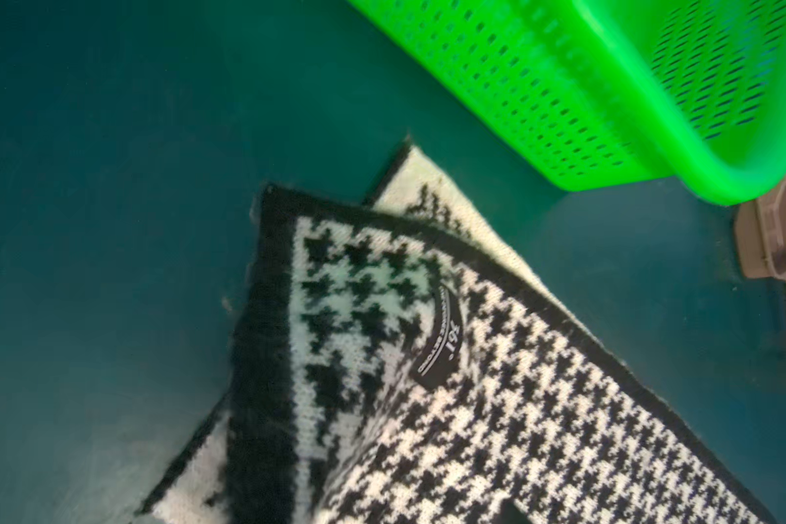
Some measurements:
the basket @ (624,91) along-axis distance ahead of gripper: 8.9 centimeters
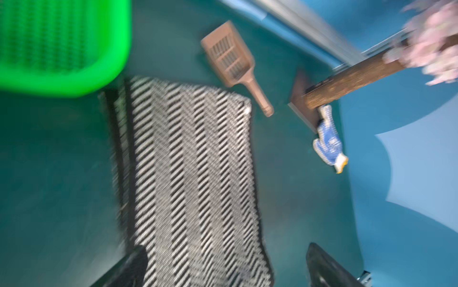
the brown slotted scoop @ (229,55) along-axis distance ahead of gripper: 31.0 centimeters
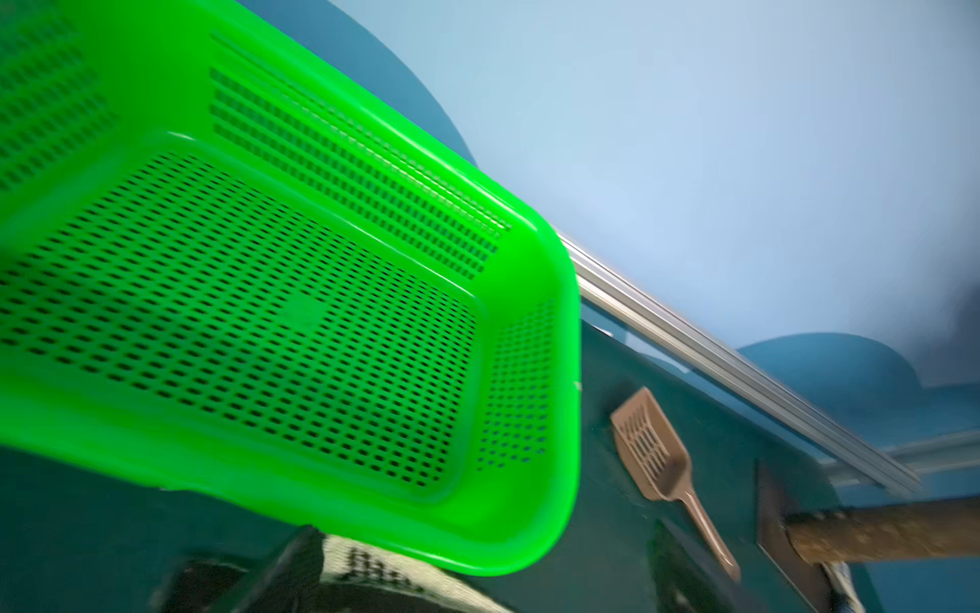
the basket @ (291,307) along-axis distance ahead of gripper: 16.0 centimeters
